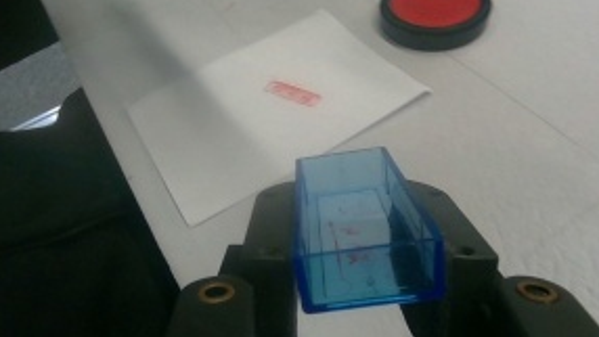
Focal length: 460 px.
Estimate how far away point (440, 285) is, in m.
0.074
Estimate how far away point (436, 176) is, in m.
0.226
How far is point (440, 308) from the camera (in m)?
0.076
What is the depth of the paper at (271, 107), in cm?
27.8
